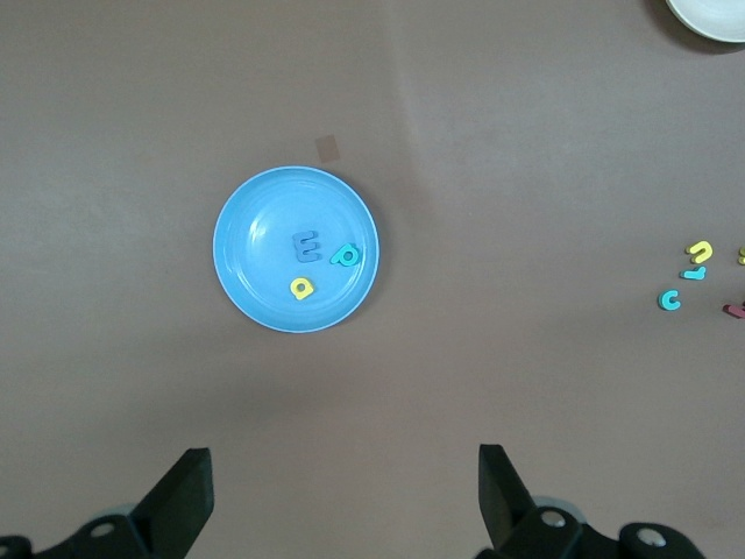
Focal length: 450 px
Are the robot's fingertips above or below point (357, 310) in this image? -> Below.
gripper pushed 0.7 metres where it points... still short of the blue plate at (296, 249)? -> No.
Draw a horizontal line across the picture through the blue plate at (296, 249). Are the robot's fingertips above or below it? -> Below.
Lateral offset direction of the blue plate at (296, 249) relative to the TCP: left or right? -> Left.
